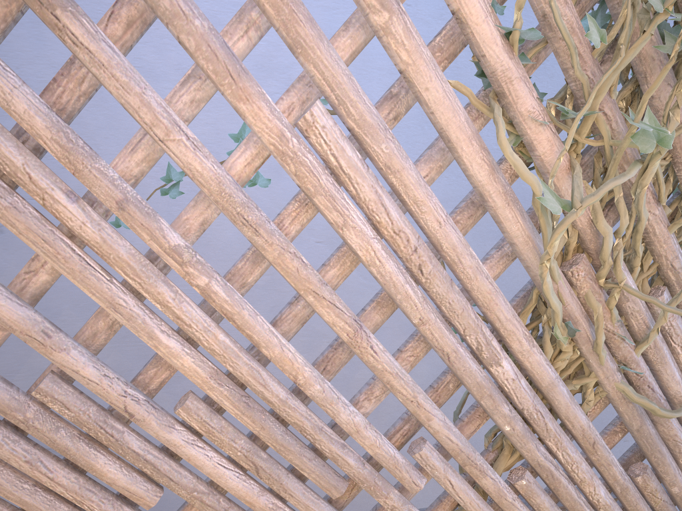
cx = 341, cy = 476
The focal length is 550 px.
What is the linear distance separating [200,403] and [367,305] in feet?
0.85

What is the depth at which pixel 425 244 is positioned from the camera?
65 cm

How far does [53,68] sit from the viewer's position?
1.63m

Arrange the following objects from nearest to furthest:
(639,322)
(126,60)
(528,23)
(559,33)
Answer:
(126,60), (559,33), (639,322), (528,23)

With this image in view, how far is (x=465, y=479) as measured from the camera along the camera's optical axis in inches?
34.7

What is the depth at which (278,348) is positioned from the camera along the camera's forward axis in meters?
0.64

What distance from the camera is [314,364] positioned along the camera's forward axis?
2.41 ft

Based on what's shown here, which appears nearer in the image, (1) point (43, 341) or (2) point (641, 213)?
(1) point (43, 341)

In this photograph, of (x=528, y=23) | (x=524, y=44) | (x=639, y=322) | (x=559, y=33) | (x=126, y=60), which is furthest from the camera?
(x=528, y=23)

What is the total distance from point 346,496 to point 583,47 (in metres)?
0.61

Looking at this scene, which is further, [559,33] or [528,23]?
[528,23]

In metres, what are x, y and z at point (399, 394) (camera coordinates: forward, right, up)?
(0.71, 0.08, 0.11)

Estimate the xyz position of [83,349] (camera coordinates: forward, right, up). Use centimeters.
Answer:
(58, -27, 13)

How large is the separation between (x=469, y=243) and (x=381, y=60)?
0.66 m

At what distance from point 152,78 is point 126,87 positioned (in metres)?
1.52

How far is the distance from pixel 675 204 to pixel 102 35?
736mm

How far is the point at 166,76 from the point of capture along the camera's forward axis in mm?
1688

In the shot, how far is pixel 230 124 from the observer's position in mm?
1773

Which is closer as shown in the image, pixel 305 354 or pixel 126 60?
pixel 126 60

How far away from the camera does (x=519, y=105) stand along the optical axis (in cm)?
61

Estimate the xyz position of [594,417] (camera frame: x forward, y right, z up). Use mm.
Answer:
(911, 421, 97)

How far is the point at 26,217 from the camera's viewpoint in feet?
1.69

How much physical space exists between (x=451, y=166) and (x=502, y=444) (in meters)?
1.52
